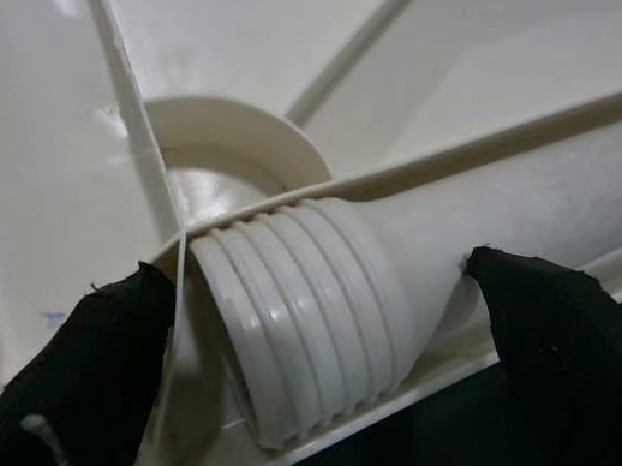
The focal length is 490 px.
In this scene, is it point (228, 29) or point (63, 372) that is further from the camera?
point (228, 29)

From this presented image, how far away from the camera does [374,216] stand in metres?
0.106

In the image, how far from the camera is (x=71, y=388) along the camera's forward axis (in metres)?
0.063

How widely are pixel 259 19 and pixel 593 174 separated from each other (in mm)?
115

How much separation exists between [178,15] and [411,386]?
13.5 cm

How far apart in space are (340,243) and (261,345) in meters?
0.026

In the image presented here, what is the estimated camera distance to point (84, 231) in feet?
0.481

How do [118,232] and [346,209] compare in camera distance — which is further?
[118,232]

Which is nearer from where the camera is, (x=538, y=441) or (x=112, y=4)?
(x=538, y=441)

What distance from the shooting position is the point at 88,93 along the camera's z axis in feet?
0.500

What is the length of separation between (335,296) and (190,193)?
79mm

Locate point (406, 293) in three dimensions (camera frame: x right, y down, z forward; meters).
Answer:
(0.020, 0.012, 0.101)

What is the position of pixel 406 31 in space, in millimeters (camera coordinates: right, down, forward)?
(35, -74, 179)

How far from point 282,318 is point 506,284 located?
0.041 m

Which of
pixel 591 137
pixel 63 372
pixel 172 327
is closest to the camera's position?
pixel 63 372

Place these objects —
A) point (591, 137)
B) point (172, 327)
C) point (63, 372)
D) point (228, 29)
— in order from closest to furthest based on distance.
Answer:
point (63, 372) < point (172, 327) < point (591, 137) < point (228, 29)

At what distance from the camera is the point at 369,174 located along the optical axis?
0.383ft

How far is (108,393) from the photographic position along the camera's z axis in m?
0.071

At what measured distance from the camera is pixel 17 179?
144 millimetres

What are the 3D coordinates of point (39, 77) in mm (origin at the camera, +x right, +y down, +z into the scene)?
(-84, -48, 149)

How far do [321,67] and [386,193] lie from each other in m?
0.065

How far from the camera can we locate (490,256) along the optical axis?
0.094 meters

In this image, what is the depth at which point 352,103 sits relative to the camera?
0.171m
